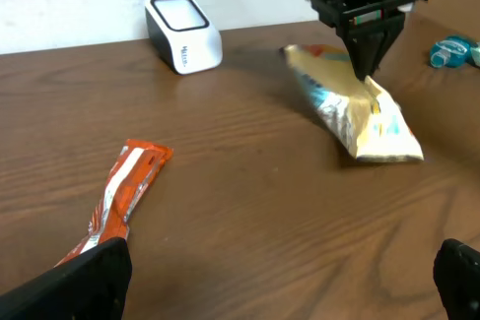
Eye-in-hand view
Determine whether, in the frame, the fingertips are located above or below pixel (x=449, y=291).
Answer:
Above
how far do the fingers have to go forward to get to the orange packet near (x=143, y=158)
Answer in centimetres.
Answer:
~24 centimetres
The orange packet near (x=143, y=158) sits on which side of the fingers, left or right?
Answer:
Left
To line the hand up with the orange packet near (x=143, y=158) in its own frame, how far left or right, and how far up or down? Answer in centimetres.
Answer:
Left by 15 centimetres, down by 10 centimetres
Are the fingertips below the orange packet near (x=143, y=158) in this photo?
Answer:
Yes
